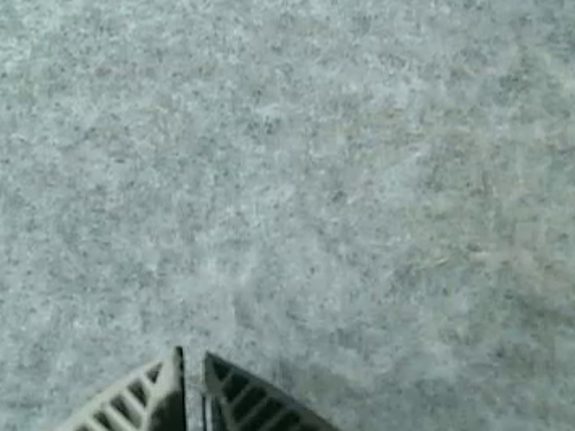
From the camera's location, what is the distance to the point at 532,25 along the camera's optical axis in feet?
0.64

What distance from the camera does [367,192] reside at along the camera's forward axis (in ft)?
0.58

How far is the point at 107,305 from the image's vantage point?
165 mm

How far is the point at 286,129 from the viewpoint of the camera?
7.24 inches

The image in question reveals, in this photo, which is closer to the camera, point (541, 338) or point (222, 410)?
point (222, 410)

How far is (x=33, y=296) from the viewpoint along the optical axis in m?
0.17

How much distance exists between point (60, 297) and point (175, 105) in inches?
2.22

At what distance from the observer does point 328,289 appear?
0.548 ft

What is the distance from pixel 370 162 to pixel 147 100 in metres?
0.06

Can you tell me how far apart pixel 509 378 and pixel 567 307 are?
0.82 inches

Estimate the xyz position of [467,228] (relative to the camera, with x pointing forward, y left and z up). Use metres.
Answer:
(0.170, -0.041, -0.003)

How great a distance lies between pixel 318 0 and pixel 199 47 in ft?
0.11

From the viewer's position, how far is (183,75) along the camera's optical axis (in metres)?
0.19

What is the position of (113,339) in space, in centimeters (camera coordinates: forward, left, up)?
(16.0, 3.9, -2.8)

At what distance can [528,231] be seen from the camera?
0.17 metres

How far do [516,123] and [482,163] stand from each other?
0.01 metres

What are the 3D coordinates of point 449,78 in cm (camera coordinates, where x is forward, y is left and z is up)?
(19.0, -4.1, 3.4)

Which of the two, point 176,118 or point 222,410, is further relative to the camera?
point 176,118

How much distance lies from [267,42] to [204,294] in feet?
0.23

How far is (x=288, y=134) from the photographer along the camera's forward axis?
7.21 inches
